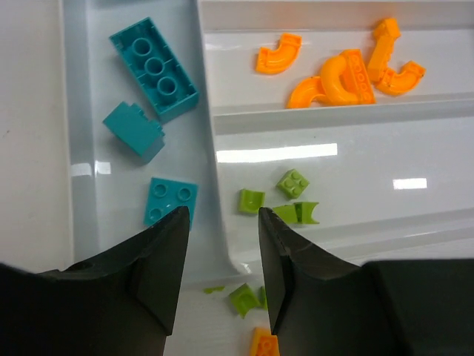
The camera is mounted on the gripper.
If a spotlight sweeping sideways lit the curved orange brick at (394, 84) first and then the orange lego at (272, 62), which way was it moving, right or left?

left

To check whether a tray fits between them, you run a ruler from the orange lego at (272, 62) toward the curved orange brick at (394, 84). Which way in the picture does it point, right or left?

right

